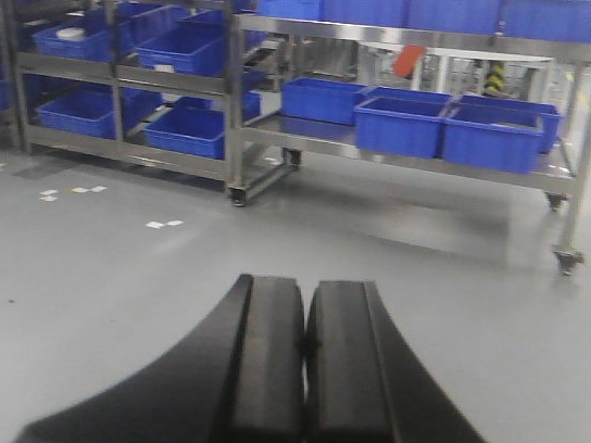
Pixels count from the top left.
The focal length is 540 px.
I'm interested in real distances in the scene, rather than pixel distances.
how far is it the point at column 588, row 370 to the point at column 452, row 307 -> They're about 43.0 centimeters apart.
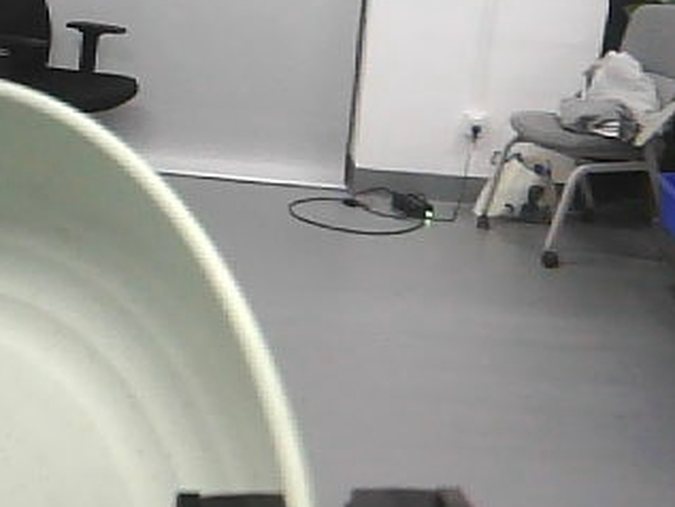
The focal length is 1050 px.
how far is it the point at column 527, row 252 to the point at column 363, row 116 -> They're about 88.3 centimeters apart.
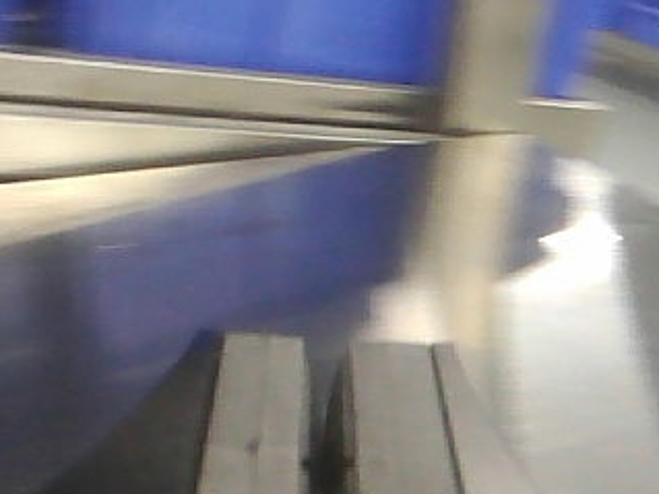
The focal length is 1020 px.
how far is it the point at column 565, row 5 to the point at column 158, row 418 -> They're about 79.9 centimeters apart.
